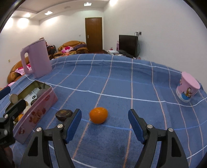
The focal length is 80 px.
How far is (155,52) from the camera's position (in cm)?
97.4

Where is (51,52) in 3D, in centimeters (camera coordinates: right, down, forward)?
(-251.2, -173.7, 286.4)

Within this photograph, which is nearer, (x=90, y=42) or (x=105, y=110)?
(x=105, y=110)

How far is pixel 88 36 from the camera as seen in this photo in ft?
11.217

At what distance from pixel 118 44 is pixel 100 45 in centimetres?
233.2

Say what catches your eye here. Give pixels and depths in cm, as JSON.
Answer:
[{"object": "orange", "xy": [98, 117], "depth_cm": 14.4}]

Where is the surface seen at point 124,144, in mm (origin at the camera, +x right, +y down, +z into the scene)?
(37, 102, 117)

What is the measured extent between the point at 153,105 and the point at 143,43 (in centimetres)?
148.0

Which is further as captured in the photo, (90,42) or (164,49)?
(90,42)

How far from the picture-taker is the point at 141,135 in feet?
0.203

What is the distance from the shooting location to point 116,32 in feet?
6.929

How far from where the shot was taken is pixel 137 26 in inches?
45.21

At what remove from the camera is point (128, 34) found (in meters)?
1.574

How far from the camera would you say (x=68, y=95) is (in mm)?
225

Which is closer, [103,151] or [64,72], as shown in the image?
[103,151]

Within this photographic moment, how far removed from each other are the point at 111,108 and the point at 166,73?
0.925ft

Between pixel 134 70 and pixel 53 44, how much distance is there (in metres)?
4.494

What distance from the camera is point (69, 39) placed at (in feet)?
10.501
